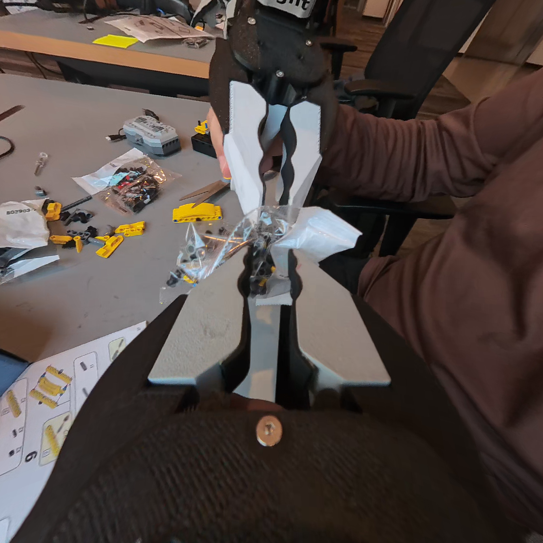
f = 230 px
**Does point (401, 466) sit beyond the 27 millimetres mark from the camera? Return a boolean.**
True

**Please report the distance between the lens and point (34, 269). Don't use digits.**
Two hundred seventy-three millimetres

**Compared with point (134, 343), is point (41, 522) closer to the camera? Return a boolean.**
True

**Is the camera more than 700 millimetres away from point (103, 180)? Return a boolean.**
False

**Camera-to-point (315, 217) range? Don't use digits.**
One hundred thirty-nine millimetres

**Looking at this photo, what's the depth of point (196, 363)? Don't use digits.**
Sixty-eight millimetres

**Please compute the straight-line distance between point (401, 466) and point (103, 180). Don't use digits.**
Four hundred sixty-six millimetres

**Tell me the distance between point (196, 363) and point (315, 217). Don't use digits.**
One hundred five millimetres

